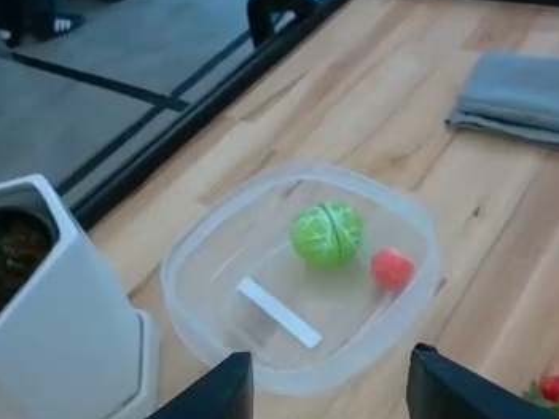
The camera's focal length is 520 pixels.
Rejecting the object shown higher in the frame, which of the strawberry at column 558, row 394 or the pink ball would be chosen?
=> The strawberry
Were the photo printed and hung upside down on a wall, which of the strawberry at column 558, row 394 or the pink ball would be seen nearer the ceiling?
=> The strawberry
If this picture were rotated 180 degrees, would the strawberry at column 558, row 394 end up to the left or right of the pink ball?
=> Left
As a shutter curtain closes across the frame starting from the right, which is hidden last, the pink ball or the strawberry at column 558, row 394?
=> The pink ball
